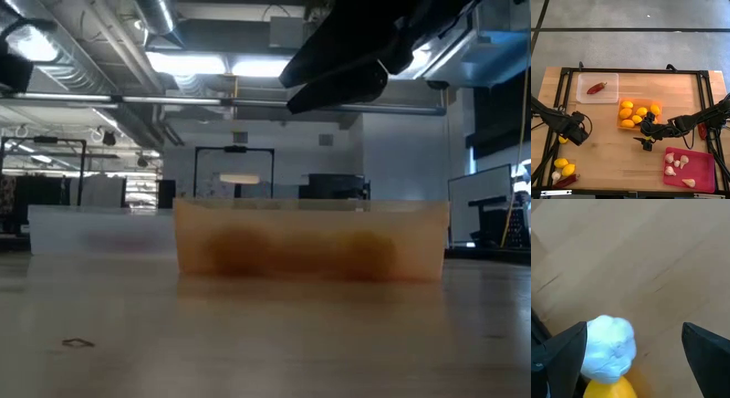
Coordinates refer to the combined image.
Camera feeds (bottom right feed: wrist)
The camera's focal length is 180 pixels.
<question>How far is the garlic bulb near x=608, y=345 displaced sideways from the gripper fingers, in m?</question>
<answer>0.013 m to the left</answer>
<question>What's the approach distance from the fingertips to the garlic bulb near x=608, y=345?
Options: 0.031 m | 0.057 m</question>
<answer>0.031 m</answer>
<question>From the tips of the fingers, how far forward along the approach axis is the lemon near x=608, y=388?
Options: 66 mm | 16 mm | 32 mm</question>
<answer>32 mm</answer>
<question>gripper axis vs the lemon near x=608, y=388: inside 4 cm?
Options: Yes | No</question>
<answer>No</answer>
